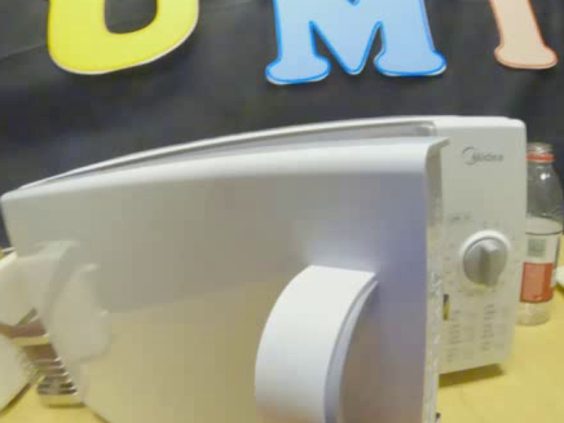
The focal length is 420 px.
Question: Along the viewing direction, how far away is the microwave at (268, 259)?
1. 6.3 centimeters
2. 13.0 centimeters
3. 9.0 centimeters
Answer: 2

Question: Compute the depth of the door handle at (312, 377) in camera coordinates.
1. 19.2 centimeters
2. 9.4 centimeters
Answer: 2

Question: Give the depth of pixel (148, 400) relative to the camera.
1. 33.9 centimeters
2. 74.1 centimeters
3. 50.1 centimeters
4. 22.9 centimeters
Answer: 4

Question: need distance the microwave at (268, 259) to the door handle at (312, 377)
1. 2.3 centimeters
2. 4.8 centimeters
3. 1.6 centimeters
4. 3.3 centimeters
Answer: 2

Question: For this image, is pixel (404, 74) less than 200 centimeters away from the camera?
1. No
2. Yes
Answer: 2

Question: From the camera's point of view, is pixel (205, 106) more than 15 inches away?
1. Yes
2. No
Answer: 1

